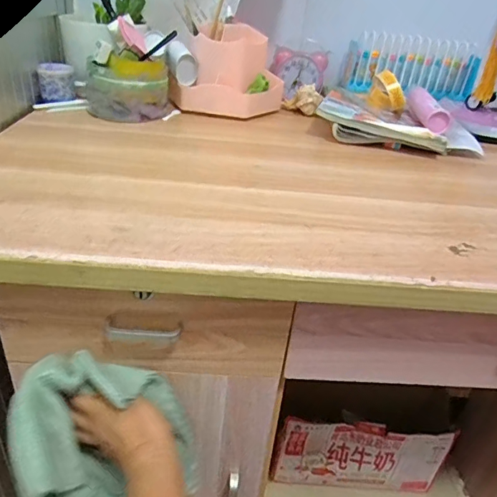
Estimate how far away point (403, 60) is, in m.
0.774
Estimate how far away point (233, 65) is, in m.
0.646
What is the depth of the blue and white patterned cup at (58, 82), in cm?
68.8
